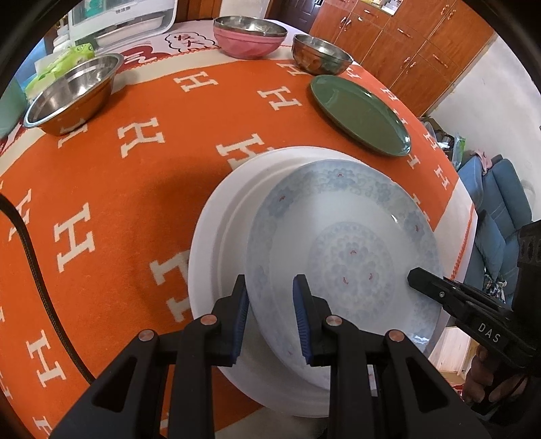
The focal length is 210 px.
**Tell me the distance between the camera and the small steel bowl at pixel 321,54.**
About 9 in

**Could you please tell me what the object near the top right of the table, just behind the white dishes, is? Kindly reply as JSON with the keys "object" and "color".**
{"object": "plate", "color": "green"}

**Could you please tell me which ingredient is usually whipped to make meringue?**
Egg whites, with sugar

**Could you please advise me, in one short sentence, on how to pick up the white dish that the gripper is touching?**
Grip it gently but firmly by the rim and lift it slowly, keeping it level.

**Seen from the camera, which is farther off, the green plate at pixel 358,111 or the point at pixel 348,243?**
The green plate

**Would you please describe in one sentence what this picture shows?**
A black gripper reaches over white dishes on a table with an orange patterned cloth, with a green plate and several metal bowls further back.

